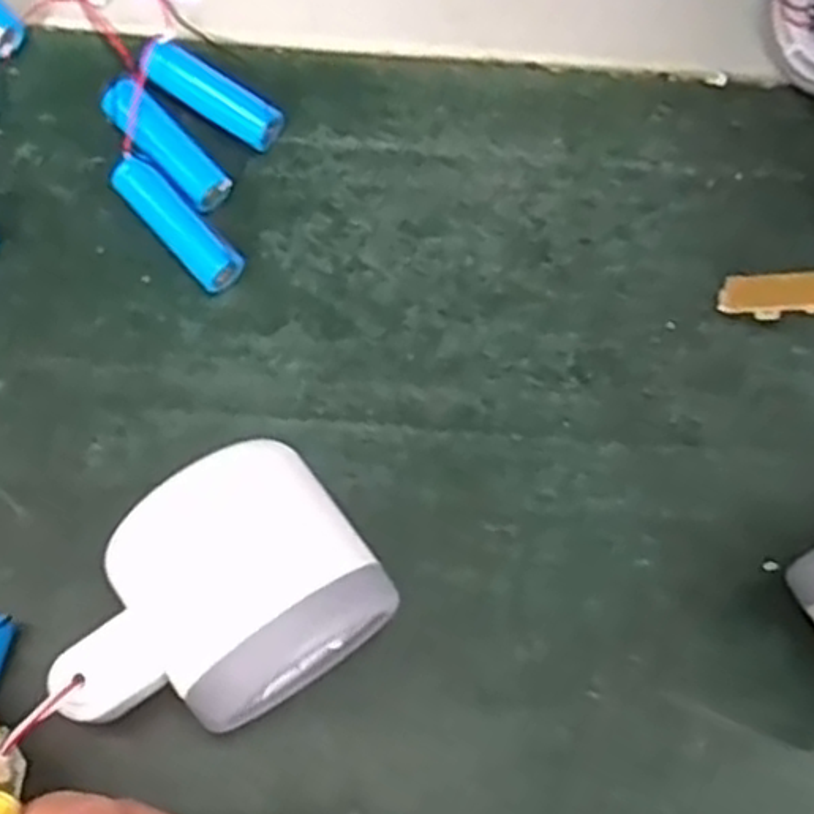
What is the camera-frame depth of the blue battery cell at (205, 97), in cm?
32.8
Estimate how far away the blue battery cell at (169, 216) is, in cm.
31.8
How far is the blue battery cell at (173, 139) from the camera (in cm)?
32.6
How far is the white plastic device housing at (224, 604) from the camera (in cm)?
25.4
